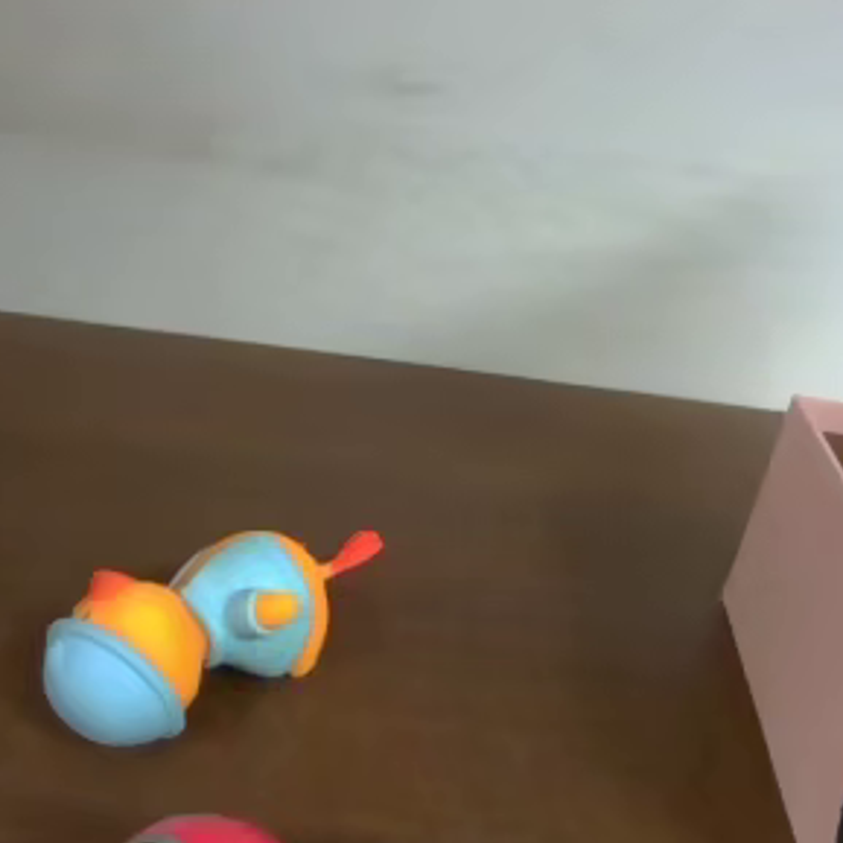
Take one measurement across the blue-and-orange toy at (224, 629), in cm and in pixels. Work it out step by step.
True size ≈ 9.9 cm
Opposite edges: (46, 679), (327, 601)
Apparent size = √((327 - 46)² + (679 - 601)²) = 292 px
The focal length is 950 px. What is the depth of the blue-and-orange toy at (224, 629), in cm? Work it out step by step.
Depth = focal length · true size / apparent size = 950 · 9.9 / 292 = 32.2 cm
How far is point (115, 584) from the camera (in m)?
0.32
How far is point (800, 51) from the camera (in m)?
0.53
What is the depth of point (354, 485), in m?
0.49
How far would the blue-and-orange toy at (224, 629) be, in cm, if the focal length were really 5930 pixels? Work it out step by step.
Depth = focal length · true size / apparent size = 5930 · 9.9 / 292 = 201.1 cm
